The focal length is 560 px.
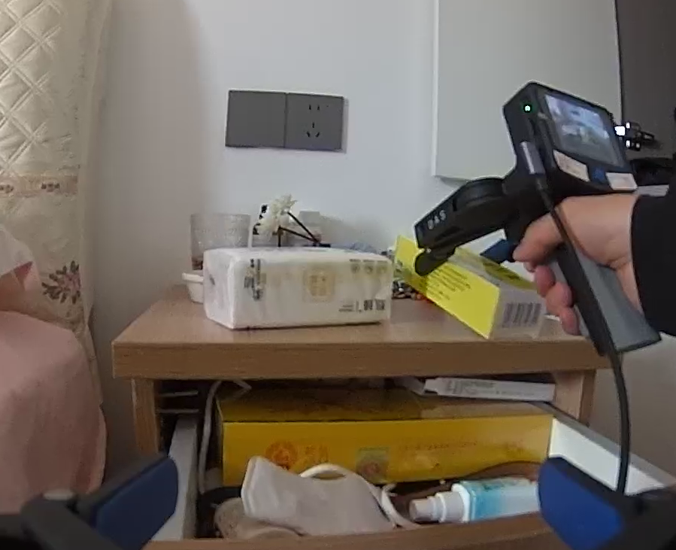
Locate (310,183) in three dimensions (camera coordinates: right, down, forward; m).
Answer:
(-0.040, -0.131, 0.792)

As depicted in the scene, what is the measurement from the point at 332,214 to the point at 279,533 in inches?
22.12

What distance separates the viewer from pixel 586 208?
29.6 cm

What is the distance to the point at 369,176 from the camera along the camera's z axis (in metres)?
0.808

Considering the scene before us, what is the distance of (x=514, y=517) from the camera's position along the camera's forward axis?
0.581 ft

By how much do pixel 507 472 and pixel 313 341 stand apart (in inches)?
7.53

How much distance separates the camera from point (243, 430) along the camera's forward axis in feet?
1.153

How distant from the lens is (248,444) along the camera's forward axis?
352 mm

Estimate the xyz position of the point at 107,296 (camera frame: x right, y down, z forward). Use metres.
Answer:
(-0.328, 0.026, 0.745)

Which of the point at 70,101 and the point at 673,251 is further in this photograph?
the point at 70,101

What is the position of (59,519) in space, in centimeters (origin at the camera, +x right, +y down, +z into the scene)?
(-4.8, 4.0, 8.0)

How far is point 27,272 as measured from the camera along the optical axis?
0.487m

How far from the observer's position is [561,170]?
12.04 inches

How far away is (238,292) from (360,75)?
523 mm

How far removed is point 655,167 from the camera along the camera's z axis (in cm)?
80.4

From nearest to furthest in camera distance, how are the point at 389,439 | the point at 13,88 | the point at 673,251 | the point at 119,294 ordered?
1. the point at 673,251
2. the point at 389,439
3. the point at 13,88
4. the point at 119,294

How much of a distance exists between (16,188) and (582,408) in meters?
0.648

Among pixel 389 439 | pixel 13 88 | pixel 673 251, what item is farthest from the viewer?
pixel 13 88

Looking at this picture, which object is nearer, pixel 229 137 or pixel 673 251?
pixel 673 251

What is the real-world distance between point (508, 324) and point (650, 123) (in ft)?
2.320

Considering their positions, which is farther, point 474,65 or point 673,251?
point 474,65

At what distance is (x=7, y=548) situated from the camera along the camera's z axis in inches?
2.95

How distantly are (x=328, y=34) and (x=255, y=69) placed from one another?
4.80 inches
